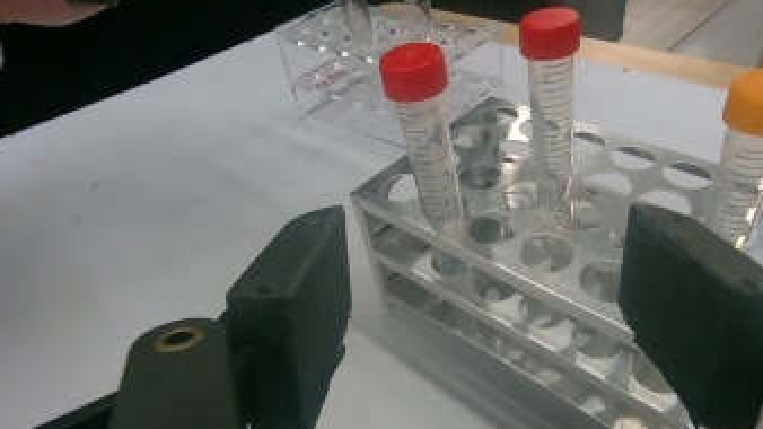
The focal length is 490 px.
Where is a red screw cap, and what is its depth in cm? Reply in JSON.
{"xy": [414, 68], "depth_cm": 14.9}
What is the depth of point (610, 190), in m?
0.194
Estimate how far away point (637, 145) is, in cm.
21.6
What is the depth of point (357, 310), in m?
0.257
